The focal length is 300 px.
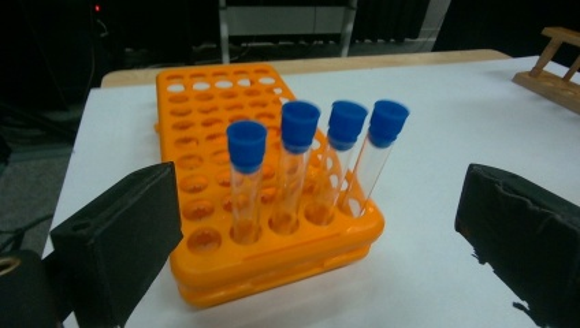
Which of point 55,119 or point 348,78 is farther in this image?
point 55,119

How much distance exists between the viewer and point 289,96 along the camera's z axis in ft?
0.953

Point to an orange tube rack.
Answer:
(226, 164)

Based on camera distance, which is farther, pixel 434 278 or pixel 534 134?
pixel 534 134

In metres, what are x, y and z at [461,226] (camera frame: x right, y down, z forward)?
(0.051, 0.018, 0.088)

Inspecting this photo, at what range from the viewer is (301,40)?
223.9 centimetres

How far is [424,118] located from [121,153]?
0.347m

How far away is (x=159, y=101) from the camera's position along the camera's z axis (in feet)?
0.861

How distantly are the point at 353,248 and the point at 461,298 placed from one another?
0.089m

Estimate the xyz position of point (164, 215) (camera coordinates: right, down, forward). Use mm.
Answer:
(-34, 14, 80)

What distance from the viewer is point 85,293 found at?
5.9cm

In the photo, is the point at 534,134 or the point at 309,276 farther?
the point at 534,134

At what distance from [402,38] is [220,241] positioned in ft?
9.195

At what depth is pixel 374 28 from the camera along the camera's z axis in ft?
7.777

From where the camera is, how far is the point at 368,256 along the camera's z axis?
8.50 inches

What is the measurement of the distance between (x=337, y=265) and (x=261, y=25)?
5.677 feet

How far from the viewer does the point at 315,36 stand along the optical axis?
7.363ft

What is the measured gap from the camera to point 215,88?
0.947ft
